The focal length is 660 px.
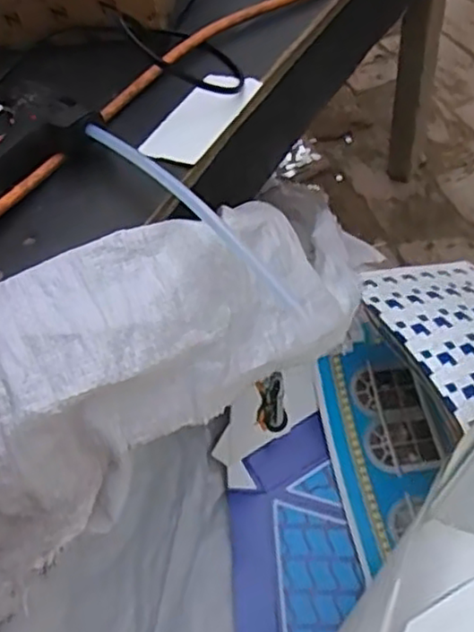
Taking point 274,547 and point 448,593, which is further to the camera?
point 274,547

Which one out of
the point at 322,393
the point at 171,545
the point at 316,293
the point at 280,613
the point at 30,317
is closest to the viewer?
the point at 30,317

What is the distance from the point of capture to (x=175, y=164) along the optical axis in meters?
0.377

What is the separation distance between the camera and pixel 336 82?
606mm

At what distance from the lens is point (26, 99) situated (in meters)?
0.390

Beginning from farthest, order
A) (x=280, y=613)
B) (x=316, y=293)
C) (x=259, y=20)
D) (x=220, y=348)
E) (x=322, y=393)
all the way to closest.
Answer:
1. (x=322, y=393)
2. (x=280, y=613)
3. (x=259, y=20)
4. (x=316, y=293)
5. (x=220, y=348)

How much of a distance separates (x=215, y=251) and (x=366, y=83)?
938mm

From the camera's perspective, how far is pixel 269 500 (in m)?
0.743

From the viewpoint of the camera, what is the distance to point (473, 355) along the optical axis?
26.00 inches

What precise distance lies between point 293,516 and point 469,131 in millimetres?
681

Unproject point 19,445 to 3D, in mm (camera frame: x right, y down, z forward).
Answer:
(-100, 58, 303)

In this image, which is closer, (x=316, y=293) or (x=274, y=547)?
(x=316, y=293)

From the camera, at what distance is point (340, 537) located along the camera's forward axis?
0.741 m

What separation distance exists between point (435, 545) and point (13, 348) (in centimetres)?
33.5

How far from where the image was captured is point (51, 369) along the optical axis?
0.310 m

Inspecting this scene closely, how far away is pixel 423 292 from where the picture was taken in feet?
2.337

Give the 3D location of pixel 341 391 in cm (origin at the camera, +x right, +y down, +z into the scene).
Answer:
(11.0, 7.6, 77.9)

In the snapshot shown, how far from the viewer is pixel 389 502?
2.475ft

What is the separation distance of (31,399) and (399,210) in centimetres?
80.1

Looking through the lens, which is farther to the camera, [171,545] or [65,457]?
[171,545]

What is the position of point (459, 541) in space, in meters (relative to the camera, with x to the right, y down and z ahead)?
(0.140, 0.141, 0.494)

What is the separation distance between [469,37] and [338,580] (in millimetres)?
954

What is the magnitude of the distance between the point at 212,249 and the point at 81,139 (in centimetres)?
10.9
